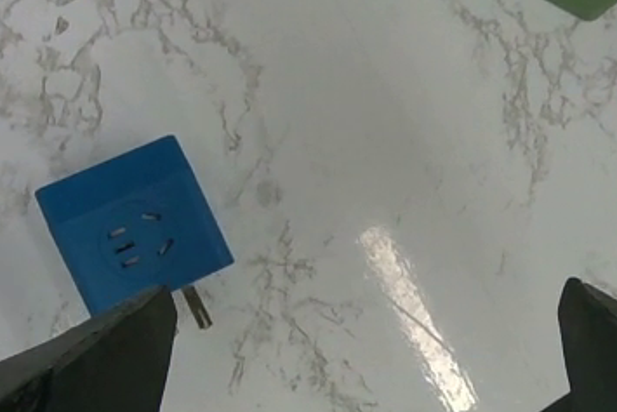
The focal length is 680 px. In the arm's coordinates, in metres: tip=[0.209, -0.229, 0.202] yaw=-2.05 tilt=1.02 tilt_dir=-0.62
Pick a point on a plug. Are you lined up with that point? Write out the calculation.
Plug: pixel (138, 225)
Spot straight below the gripper: (281, 305)
Error right in the picture ~ -0.061 m
Error up in the picture ~ 0.031 m
Picture right, in the arm's axes = (cos(yaw), sin(yaw)) = (cos(-2.05), sin(-2.05)) = (-0.461, -0.887)
Picture up, in the arm's axes = (-sin(yaw), cos(yaw)) = (0.887, -0.461)
Move = error right * picture right + error up * picture up = -0.061 * (-0.461, -0.887) + 0.031 * (0.887, -0.461) = (0.056, 0.040) m
New position = tip + move = (0.209, -0.229) + (0.056, 0.040) = (0.265, -0.189) m
Distance to move = sqrt(0.056**2 + 0.040**2) = 0.069 m
Lined up (within 0.02 m)? 0.069 >= 0.02, so no
